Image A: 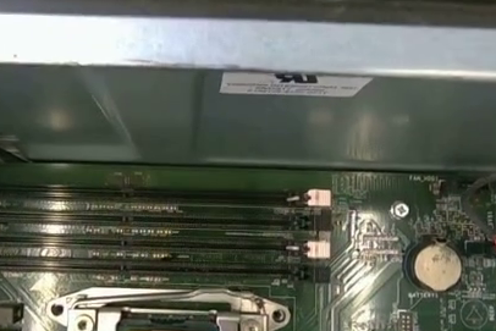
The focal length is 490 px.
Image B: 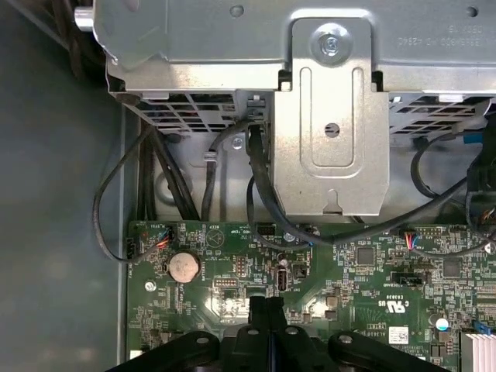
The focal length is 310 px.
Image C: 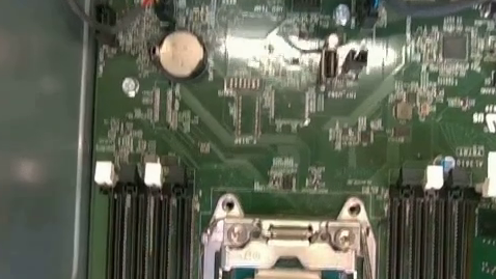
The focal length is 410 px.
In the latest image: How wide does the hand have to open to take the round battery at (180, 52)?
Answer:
around 2.1cm
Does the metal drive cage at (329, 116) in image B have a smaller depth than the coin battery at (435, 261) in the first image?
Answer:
yes
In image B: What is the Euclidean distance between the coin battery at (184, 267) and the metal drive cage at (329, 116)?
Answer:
around 13.4cm
